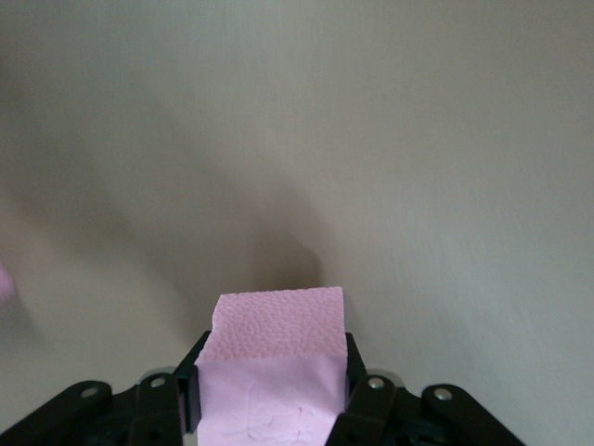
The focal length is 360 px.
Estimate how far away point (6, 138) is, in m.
0.184
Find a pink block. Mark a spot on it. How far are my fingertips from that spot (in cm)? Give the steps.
Where the fingertips would meet: pixel (277, 363), depth ≈ 16.4 cm
Pink block: pixel (271, 362), depth ≈ 12.5 cm
Forward = object depth − fingertip depth = 12.5 − 16.4 = -3.9 cm
Right of the fingertips ≈ 0.0 cm
Down from the fingertips ≈ -1.5 cm
Total distance = √(forward² + right² + down²) = √((-3.9)² + 0.0² + (-1.5)²) = 4.2 cm
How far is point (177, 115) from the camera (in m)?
0.178
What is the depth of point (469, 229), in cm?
18.6
